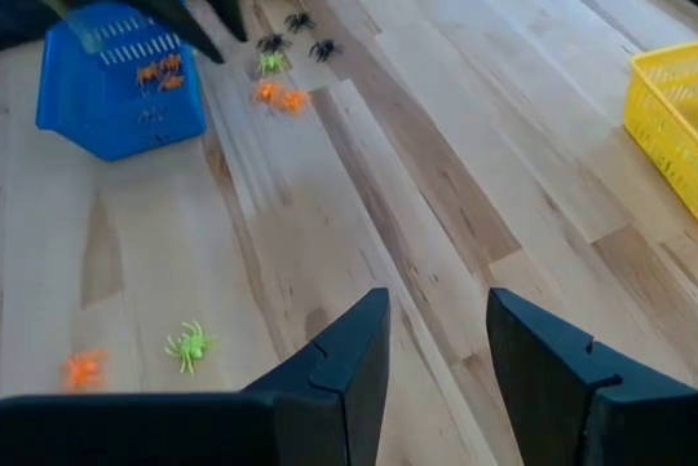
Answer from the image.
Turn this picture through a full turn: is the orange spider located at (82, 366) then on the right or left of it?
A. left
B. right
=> A. left
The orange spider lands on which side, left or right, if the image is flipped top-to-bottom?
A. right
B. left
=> B. left
